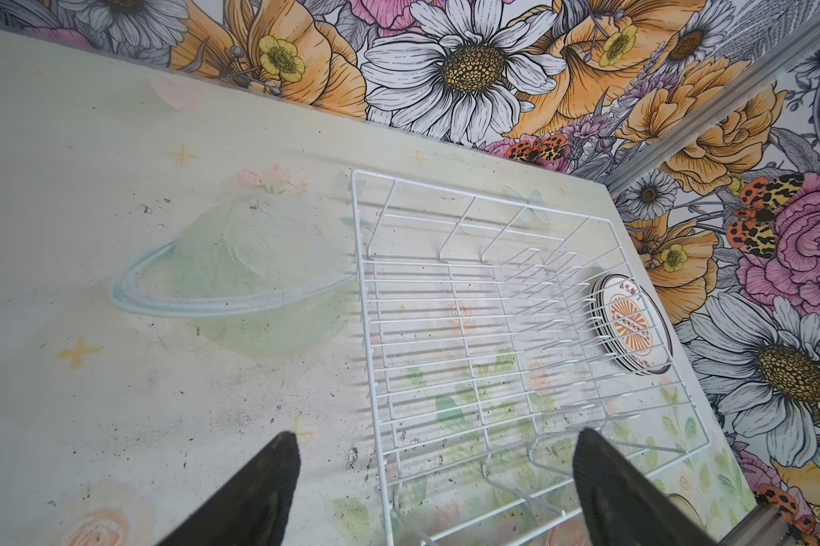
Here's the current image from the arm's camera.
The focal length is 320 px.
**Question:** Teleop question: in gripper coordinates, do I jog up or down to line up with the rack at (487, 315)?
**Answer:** Down

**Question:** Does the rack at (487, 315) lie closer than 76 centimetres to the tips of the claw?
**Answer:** Yes

